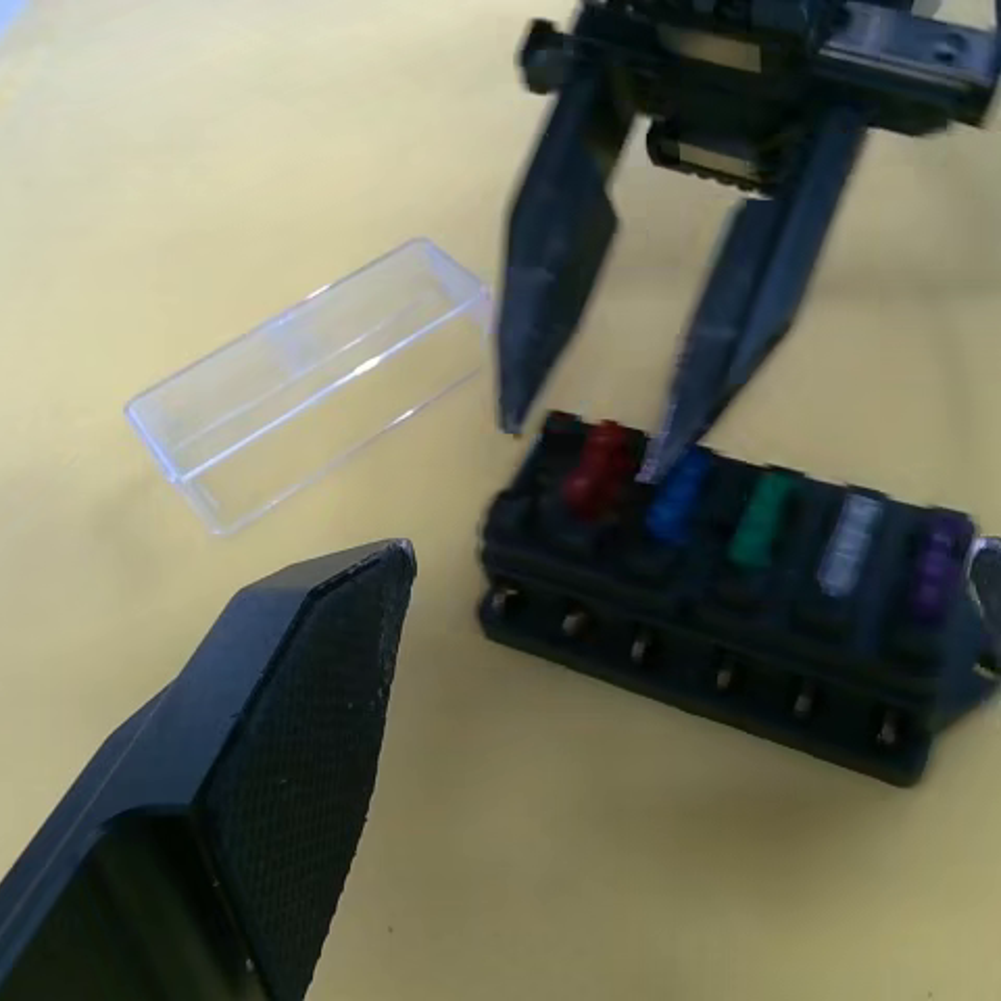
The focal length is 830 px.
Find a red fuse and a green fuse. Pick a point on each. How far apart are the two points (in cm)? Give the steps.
Red fuse: pixel (593, 489), depth ≈ 16.5 cm
Green fuse: pixel (753, 536), depth ≈ 15.8 cm
Difference across the image ≈ 3.2 cm
Depth difference = 16.5 − 15.8 = 0.7 cm
Total distance = √(difference across the image² + depth difference²) = √(3.2² + 0.7²) = 3.3 cm
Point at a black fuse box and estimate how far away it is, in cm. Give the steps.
Position in the image: (718, 620)
Opposite edges: (494, 499), (975, 665)
Span in pixels = √((975 − 494)² + (665 − 499)²) = 509 px
True span ≈ 9.9 cm
Distance = focal length × true span / span in pixels = 830 × 9.9 / 509 = 16.1 cm
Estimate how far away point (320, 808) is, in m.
0.073
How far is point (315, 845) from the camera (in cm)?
7.2
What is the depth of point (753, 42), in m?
0.147
